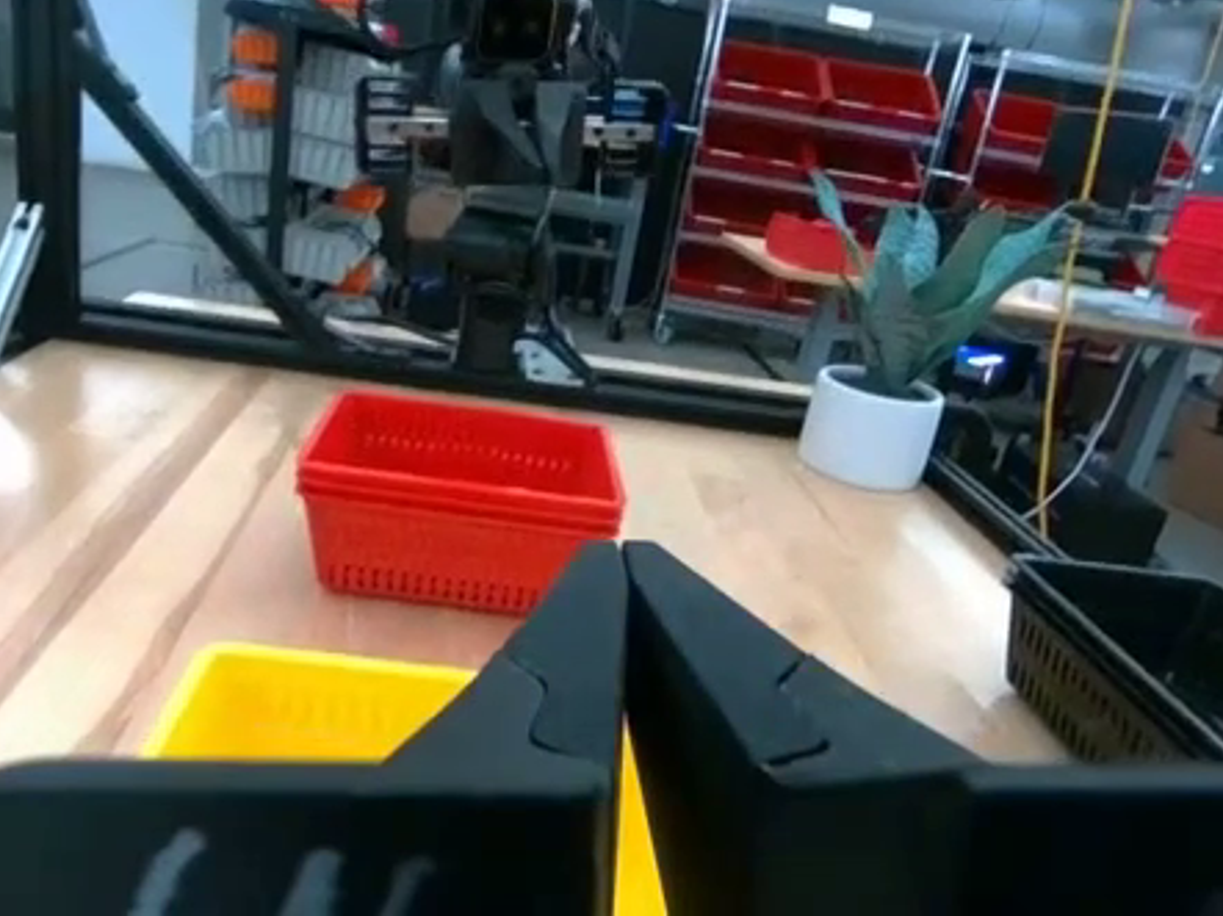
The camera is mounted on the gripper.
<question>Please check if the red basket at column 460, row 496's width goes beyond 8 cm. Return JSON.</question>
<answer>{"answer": true}</answer>
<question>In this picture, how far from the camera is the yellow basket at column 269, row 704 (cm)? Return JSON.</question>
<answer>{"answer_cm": 26.0}</answer>
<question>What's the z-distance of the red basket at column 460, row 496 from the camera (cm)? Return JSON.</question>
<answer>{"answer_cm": 41.4}</answer>
